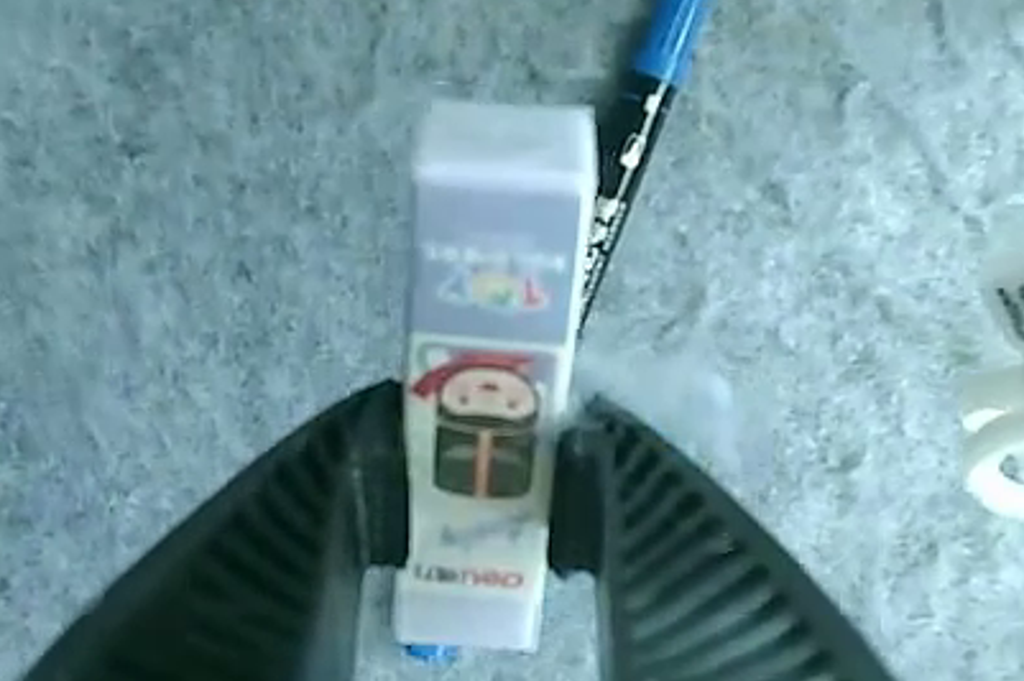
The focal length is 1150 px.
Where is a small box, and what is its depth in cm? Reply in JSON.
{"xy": [504, 174], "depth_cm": 10.2}
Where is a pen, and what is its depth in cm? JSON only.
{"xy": [629, 128], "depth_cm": 21.8}
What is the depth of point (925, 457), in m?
0.240
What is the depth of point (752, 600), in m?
0.096
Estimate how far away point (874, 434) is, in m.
0.238
